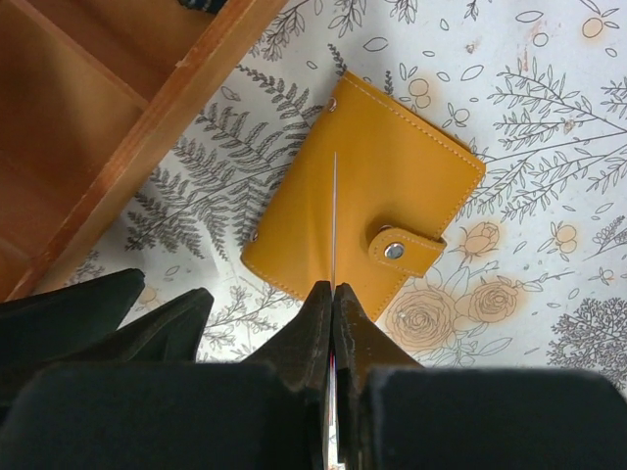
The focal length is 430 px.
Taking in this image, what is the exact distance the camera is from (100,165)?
0.208 metres

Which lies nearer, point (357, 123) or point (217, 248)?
point (357, 123)

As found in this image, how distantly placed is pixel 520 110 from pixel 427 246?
77 mm

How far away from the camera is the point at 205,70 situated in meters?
0.152

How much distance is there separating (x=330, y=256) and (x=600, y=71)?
0.149 m

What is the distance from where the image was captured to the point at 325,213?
199 millimetres

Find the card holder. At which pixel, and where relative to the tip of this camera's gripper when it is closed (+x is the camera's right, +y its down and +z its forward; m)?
(377,211), offset (0.023, -0.031, 0.047)

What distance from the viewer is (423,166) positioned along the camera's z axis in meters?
0.189

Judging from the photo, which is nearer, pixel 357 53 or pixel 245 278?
pixel 357 53

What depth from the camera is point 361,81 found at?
0.176 metres

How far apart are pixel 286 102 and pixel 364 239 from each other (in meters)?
0.073

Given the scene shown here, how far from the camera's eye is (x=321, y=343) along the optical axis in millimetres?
90

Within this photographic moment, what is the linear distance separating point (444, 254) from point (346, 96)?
0.097 meters

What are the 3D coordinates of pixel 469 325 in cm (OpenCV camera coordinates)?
(8.9, 5.2, 23.6)

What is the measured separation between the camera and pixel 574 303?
0.749 feet

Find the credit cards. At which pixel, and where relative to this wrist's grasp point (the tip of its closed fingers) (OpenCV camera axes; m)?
(333, 215), offset (0.002, -0.029, 0.050)

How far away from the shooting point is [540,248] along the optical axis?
217mm

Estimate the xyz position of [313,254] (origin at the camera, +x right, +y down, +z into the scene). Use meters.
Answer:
(0.000, 0.009, 0.206)
